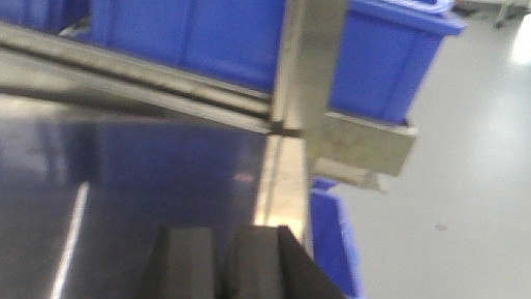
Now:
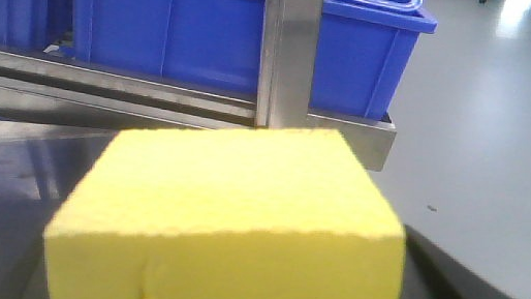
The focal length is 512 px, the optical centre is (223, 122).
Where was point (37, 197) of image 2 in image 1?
[45, 173]
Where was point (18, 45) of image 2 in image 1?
[34, 25]
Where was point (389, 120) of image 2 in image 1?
[409, 124]
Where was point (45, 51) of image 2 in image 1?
[62, 33]
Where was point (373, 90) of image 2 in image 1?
[392, 92]
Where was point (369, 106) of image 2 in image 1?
[388, 108]
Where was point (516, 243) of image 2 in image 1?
[523, 269]
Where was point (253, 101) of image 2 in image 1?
[270, 97]
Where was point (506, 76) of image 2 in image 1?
[519, 101]
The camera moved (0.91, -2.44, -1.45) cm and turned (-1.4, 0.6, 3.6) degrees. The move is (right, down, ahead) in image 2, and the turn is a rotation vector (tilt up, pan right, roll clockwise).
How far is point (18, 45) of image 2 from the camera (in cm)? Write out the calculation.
Match in image 1: (34, 25)
Lens distortion: small
Without the rotation = (34, 25) rotated by (1.4, -0.6, -3.6) degrees = (21, 24)
Shift in y = 24 - 45 = -21 px
Pixels from centre = 24 - 122 = -98 px
Depth = (focal length * move down - pixels from centre * move ahead) / shift = (512 * (-2.44) - (-98) * (-1.45)) / (-21) = (-1249.28 - 142.1) / (-21) = -1391.38 / (-21) = 66.3 cm
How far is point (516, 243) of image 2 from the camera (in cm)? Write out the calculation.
Match in image 1: (523, 269)
Lens distortion: small
Without the rotation = (523, 269) rotated by (1.4, -0.6, -3.6) degrees = (522, 236)
Shift in y = 236 - 243 = -7 px, too small to triangulate
Depth ≈ 149.3 cm
